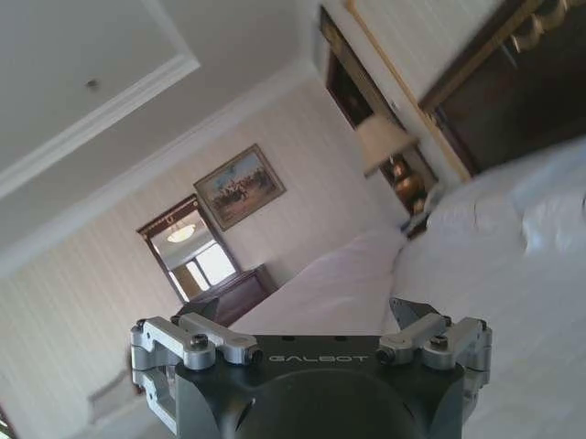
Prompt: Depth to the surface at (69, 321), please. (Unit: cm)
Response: About 368.7 cm from the camera.

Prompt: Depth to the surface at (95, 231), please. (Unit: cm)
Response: About 370.9 cm from the camera.

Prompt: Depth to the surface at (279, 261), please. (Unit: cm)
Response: About 360.0 cm from the camera.

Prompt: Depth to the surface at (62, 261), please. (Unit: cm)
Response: About 371.5 cm from the camera.

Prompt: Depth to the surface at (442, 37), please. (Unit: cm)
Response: About 150.6 cm from the camera.

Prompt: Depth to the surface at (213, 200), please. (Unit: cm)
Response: About 364.7 cm from the camera.

